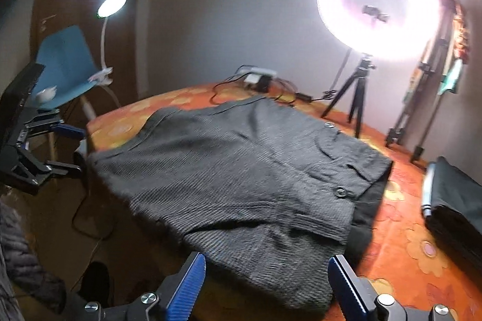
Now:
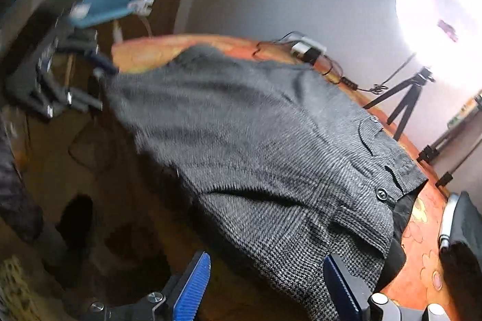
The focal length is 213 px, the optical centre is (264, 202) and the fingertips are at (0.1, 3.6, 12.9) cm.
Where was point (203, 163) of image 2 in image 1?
[183, 211]
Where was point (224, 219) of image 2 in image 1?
[204, 247]
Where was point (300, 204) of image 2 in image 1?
[263, 222]
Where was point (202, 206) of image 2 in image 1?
[187, 242]
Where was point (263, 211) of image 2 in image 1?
[235, 235]
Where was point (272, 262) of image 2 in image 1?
[244, 269]
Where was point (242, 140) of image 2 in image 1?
[210, 185]
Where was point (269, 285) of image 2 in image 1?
[245, 285]
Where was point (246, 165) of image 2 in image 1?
[217, 204]
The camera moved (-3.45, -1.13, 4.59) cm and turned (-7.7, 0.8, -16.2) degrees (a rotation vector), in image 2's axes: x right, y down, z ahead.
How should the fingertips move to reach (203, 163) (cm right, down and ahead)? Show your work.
Same point in image 1: (183, 211)
Lens distortion: too large to triangulate
Depth by eye: about 16.0 cm
Right of the camera: about -4.8 cm
Down from the camera: about -3.1 cm
Offset = (right, down, depth) - fingertips = (-4.8, -3.1, 16.0) - (0.1, 3.6, 12.9) = (-4.9, -6.7, 3.1) cm
Between the fingers? no
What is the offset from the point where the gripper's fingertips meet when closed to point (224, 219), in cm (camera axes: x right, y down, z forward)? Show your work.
Same point in image 1: (204, 247)
Lens distortion: too large to triangulate
Depth by eye: about 13.5 cm
Right of the camera = (x - centre x) * depth / focal length = (224 - 264) * 13.5 / 213 = -2.5 cm
Down from the camera = (y - centre y) * depth / focal length = (219 - 202) * 13.5 / 213 = 1.1 cm
Offset = (right, down, depth) - fingertips = (-2.5, 1.1, 13.5) - (0.1, 3.6, 12.9) = (-2.6, -2.5, 0.6) cm
Between the fingers? no
